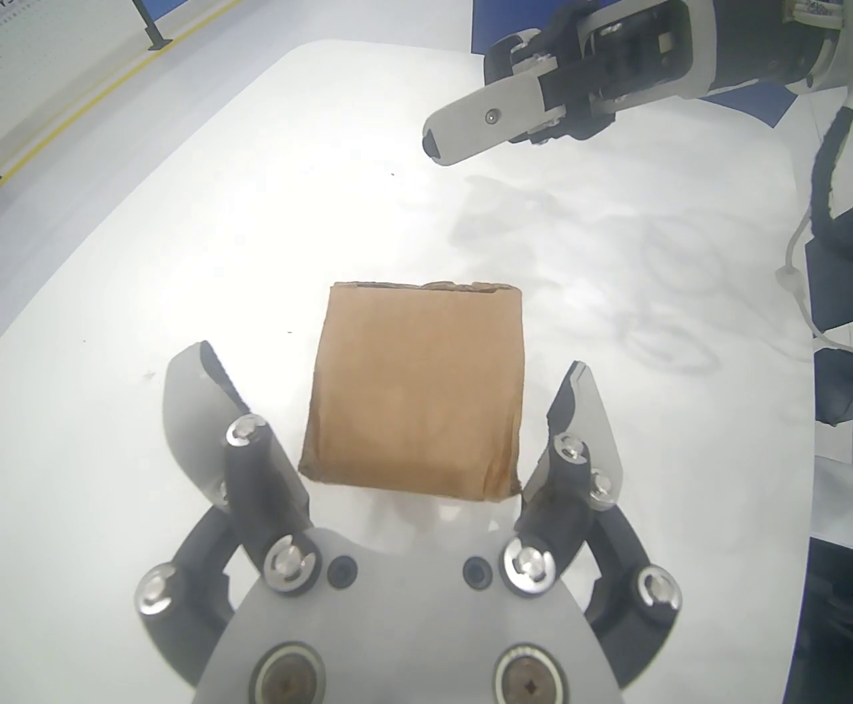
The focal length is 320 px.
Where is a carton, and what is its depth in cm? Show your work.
Position in the image: (416, 393)
Edges: (312, 386), (522, 394)
Span in pixels = √((522 - 312)² + (394 - 386)²) = 210 px
Actual span ≈ 7.9 cm
Distance from the camera = focal length × actual span / span in pixels = 320 × 7.9 / 210 = 12.0 cm
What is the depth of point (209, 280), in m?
0.264
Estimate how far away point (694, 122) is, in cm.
28.6
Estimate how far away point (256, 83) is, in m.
0.374
